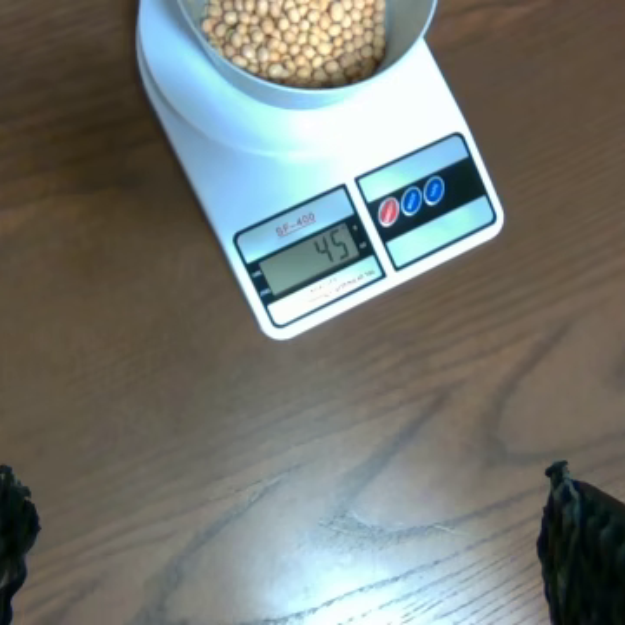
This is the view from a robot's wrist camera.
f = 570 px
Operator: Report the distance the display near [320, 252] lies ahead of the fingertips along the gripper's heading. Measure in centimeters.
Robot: The display near [320, 252]: 21 cm.
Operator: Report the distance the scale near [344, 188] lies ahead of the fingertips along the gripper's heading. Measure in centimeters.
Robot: The scale near [344, 188]: 23 cm.
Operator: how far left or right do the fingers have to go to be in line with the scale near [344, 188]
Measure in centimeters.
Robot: From here, 3 cm right.
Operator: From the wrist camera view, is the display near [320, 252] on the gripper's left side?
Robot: No.
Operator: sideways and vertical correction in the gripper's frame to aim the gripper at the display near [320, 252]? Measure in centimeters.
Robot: It's 1 cm right and 3 cm down.
